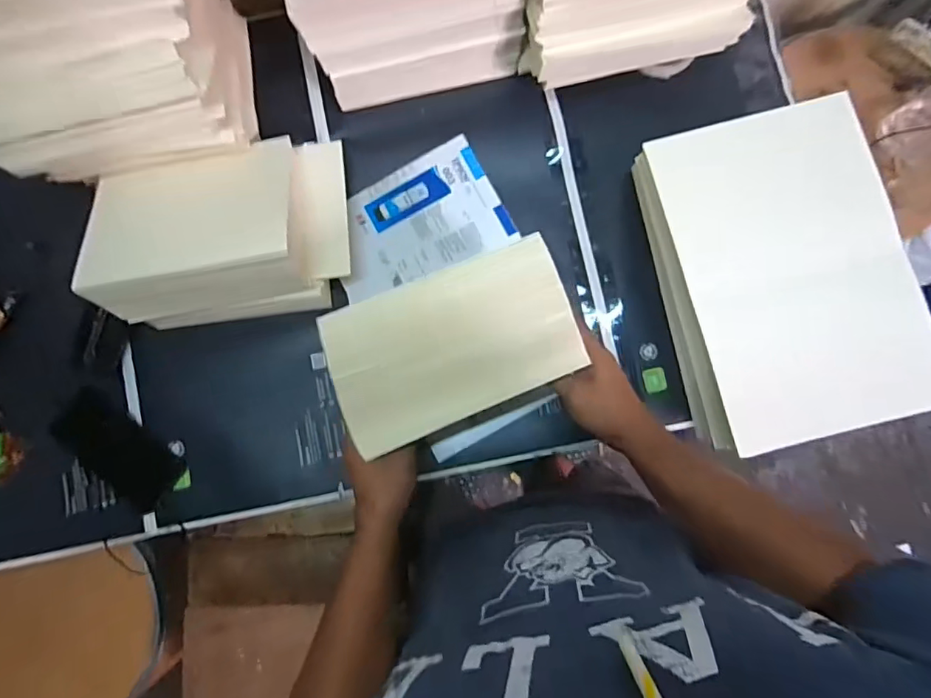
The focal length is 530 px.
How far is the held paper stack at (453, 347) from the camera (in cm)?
46.3
